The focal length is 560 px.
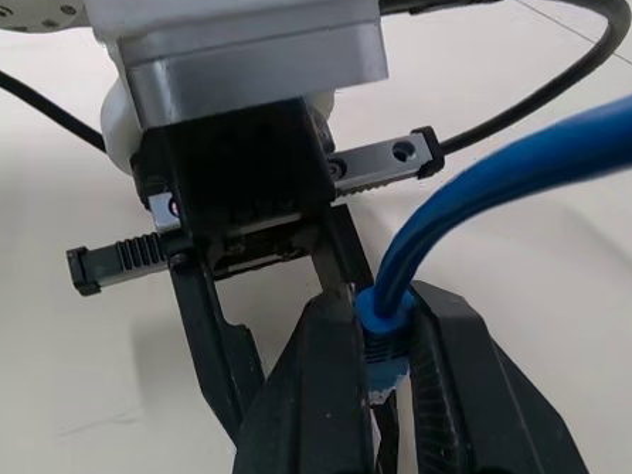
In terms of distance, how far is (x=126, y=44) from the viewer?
0.086 meters

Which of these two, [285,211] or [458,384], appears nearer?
[458,384]

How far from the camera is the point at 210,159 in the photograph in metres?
0.122

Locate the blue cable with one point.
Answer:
[554, 146]

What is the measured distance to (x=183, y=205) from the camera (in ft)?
0.399

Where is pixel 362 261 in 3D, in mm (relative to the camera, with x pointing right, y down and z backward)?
(12, 7, -152)

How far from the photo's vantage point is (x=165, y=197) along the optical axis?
128 mm

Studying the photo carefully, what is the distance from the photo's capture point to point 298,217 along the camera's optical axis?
13.0cm

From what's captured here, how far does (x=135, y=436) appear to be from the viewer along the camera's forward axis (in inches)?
6.34

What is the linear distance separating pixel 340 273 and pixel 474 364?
2.67 inches

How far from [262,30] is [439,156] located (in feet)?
0.255

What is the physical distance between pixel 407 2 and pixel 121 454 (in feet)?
0.454

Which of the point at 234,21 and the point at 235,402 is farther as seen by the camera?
the point at 235,402

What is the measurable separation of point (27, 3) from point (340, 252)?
13.6cm

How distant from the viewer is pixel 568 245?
0.216 m

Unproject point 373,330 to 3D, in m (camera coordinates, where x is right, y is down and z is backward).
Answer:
(0.009, 0.014, -0.086)

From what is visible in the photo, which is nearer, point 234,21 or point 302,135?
point 234,21

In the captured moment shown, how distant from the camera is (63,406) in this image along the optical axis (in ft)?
0.562
